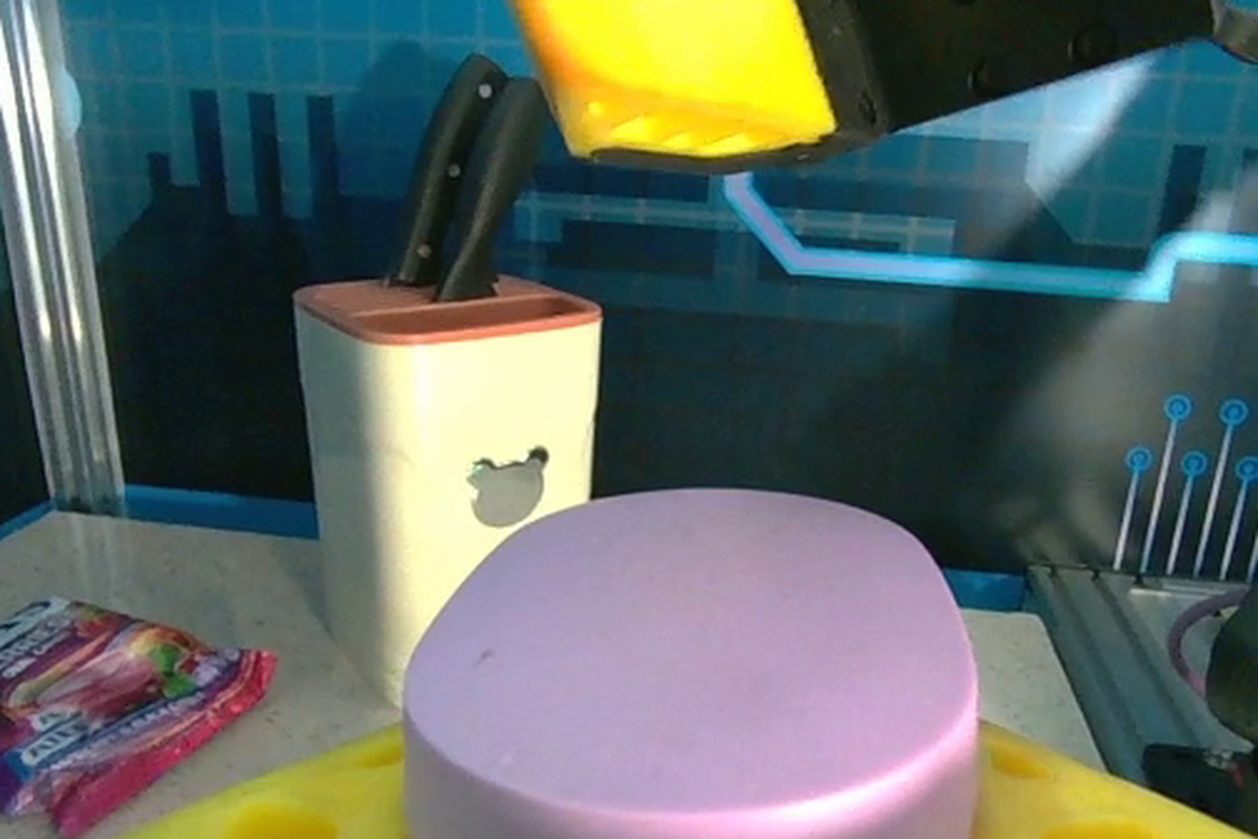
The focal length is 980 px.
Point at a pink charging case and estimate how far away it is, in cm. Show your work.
Location: (692, 702)
Opposite edges: (405, 755), (974, 755)
Size in the image = 974 - 405 = 569 px
True size ≈ 3.4 cm
Depth = focal length * true size / size in the image = 980 * 3.4 / 569 = 5.9 cm
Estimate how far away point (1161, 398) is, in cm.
65.2
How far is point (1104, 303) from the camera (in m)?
0.64
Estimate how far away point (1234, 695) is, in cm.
36.2
